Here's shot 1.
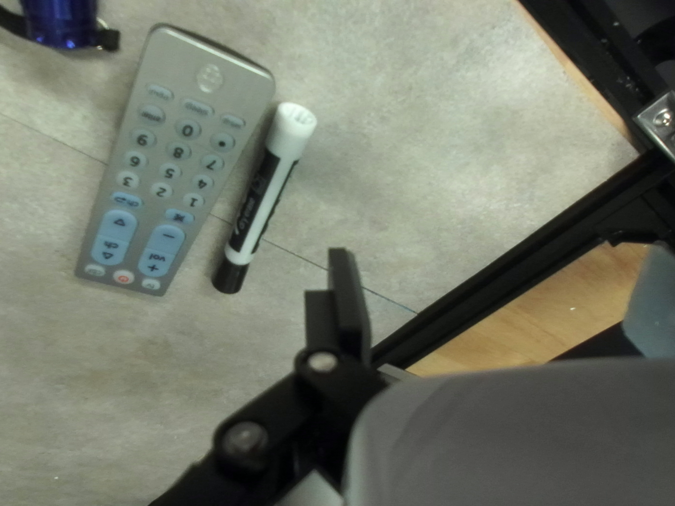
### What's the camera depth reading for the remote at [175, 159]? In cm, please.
21.0 centimeters

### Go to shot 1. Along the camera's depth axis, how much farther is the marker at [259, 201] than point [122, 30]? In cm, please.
4.9 centimeters

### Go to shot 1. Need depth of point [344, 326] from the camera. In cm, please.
11.2 centimeters

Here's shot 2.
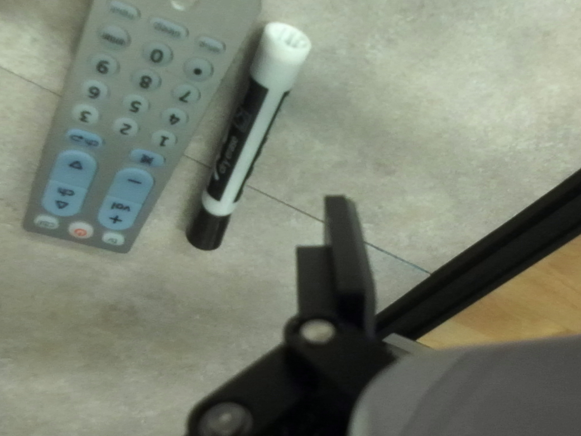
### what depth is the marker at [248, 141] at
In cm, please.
24.5 centimeters

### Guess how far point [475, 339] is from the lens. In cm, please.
39.9 centimeters

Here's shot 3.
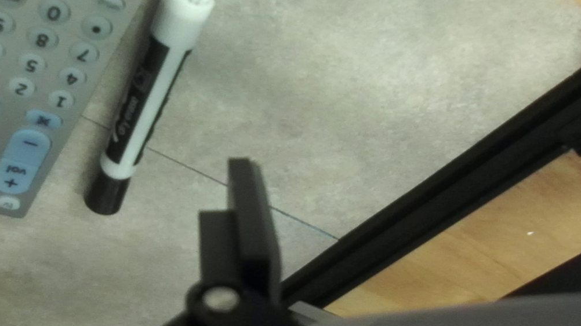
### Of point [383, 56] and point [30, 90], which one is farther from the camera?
point [383, 56]

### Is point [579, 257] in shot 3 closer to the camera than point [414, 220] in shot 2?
no

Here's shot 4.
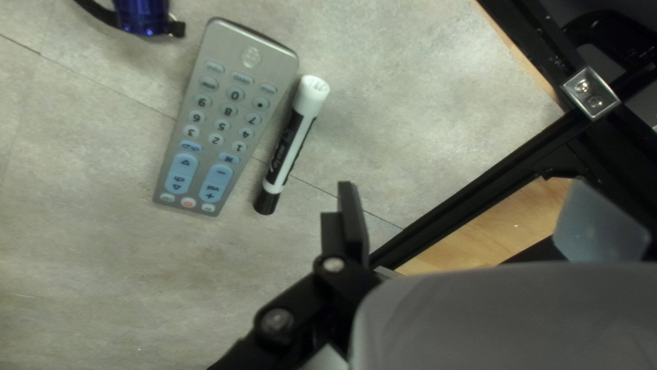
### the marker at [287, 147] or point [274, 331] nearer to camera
point [274, 331]

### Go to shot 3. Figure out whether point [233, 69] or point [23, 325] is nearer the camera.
point [233, 69]

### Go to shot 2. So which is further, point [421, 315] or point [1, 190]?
point [421, 315]

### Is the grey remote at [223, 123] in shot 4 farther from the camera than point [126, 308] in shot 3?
no

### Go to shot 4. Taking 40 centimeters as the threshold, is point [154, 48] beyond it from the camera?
no

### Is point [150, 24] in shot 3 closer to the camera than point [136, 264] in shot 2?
yes

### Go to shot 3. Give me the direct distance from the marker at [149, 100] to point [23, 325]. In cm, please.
21.3 centimeters

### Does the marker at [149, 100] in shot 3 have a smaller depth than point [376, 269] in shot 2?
yes

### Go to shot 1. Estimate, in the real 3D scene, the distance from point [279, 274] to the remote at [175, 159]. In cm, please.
11.7 centimeters

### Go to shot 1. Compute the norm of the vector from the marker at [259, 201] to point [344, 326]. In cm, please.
14.3 centimeters

